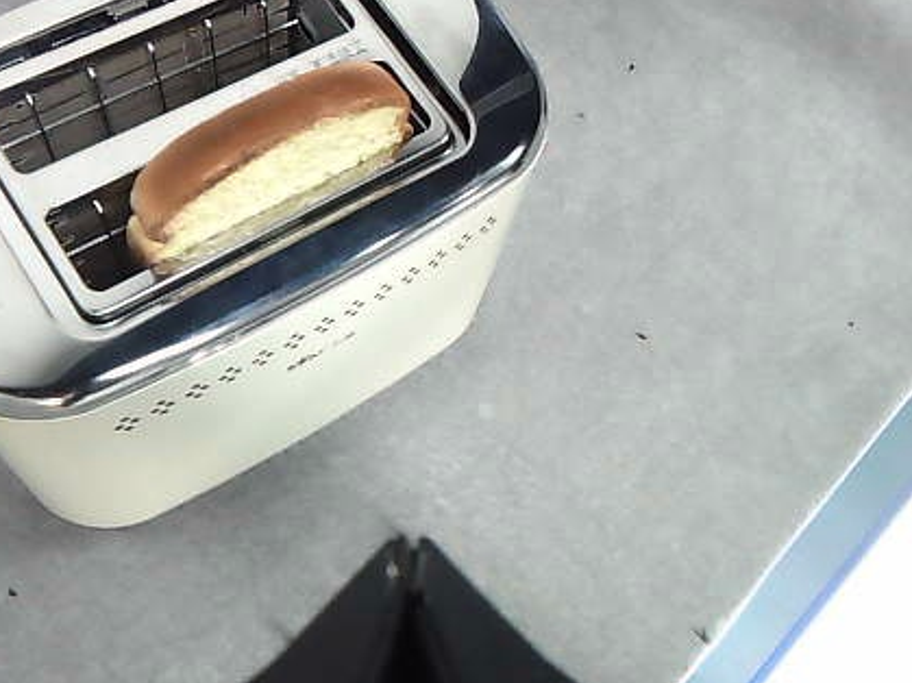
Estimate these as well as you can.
How far is the bread located at <316, 131> from me, looking through this camera? Answer in cm.
34.1 centimeters.
Is the bread located at <316, 131> more than 7.5 centimeters in width?
No.
Give me a length estimate for the bread located at <316, 131>. Answer in cm.
10.8 centimeters.
If you stretched a string from the toaster located at <127, 386> straight to the bread located at <316, 131>, how long would it be? Answer in cm.
10.8 centimeters.
